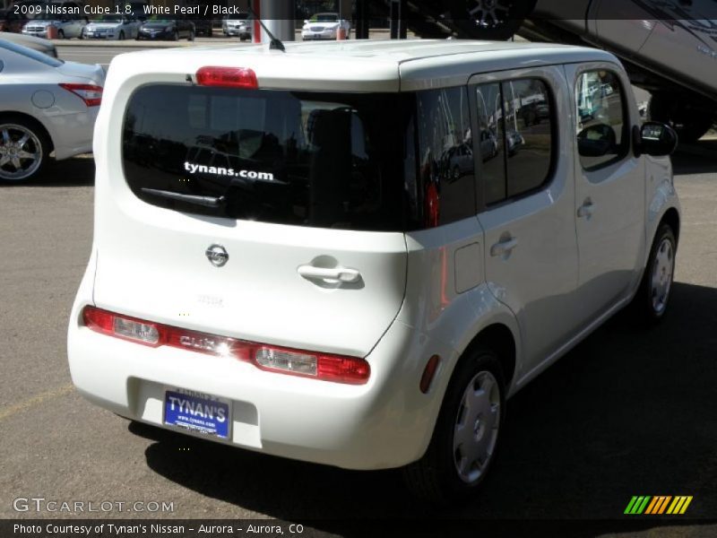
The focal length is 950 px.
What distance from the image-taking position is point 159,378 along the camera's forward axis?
3.52 meters

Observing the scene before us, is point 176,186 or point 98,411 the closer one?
point 176,186

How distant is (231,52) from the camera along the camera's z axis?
3701mm

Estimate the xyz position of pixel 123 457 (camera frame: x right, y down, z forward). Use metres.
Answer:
(-1.03, 0.82, 4.15)

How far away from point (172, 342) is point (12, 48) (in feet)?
25.5

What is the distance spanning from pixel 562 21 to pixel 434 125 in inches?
392

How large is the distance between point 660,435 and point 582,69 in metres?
1.81

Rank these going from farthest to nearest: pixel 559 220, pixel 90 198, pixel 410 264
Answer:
pixel 90 198
pixel 559 220
pixel 410 264

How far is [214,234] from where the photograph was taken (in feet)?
11.5

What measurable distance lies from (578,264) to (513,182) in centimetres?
75

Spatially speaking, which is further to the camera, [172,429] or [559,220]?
[559,220]

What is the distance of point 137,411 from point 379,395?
0.99 meters

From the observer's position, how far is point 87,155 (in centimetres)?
1258

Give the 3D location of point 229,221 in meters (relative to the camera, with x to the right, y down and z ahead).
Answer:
(-0.47, -0.18, 3.48)

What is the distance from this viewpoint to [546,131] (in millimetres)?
4297

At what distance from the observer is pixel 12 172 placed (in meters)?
10.2

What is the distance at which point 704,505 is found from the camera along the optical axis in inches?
151

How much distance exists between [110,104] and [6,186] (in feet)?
22.7

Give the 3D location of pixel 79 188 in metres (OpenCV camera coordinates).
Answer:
(-2.97, -0.85, 10.15)

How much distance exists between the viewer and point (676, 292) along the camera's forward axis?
6.76 metres

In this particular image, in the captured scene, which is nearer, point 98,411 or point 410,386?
point 410,386

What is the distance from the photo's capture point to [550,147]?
4.34 metres

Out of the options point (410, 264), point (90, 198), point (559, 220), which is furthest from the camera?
point (90, 198)
